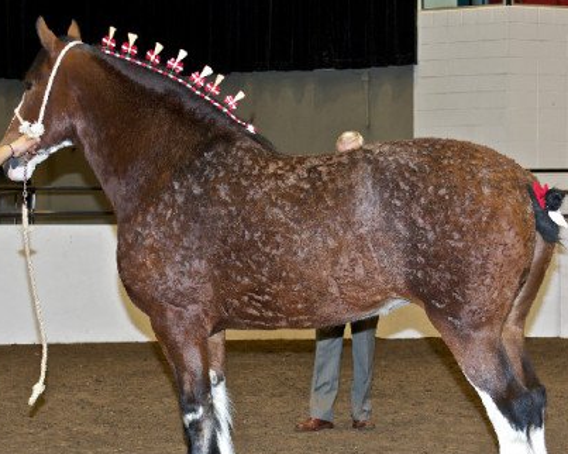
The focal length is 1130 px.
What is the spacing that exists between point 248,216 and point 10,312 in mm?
6533

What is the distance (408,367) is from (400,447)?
299 cm

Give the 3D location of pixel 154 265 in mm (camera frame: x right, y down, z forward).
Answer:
(-541, 162, 4720)

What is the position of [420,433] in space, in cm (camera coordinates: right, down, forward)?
(82, 124, 675)

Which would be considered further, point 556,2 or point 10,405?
point 556,2

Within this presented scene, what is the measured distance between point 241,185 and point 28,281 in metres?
6.26

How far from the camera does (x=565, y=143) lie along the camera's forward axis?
15707 mm

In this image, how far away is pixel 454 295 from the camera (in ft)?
14.0

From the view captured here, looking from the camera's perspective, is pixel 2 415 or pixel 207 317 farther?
pixel 2 415

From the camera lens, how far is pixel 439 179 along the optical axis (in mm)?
4344

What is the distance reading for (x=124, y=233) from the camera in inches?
191

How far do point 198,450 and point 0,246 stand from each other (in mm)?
6232

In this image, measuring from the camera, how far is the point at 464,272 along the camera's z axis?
4.27 meters

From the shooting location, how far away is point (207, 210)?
4.67 m

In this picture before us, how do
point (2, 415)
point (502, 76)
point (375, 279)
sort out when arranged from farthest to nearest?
point (502, 76)
point (2, 415)
point (375, 279)

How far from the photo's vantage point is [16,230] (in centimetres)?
1051

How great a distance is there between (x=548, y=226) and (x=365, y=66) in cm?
1257

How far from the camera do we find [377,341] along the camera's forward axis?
35.6ft

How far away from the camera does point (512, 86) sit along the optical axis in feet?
51.0

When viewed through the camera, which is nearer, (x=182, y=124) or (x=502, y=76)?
(x=182, y=124)

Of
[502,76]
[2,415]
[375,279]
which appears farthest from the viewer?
[502,76]

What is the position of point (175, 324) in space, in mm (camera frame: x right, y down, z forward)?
(-454, 410, 4727)

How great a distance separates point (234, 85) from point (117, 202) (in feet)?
43.9
